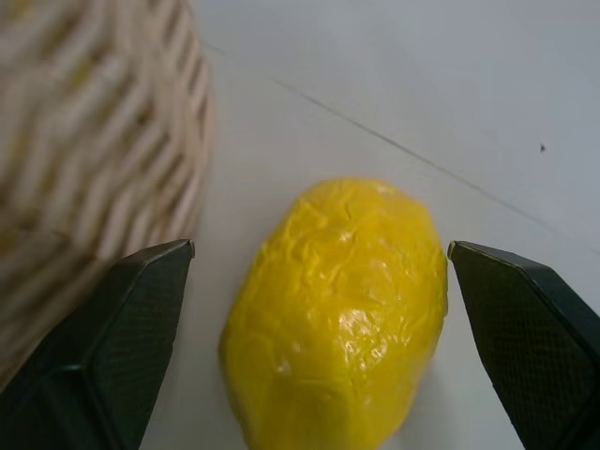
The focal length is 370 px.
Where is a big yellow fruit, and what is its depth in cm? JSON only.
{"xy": [332, 330], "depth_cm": 6.8}
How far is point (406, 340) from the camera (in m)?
0.075
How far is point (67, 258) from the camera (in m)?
0.073
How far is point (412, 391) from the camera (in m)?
0.082
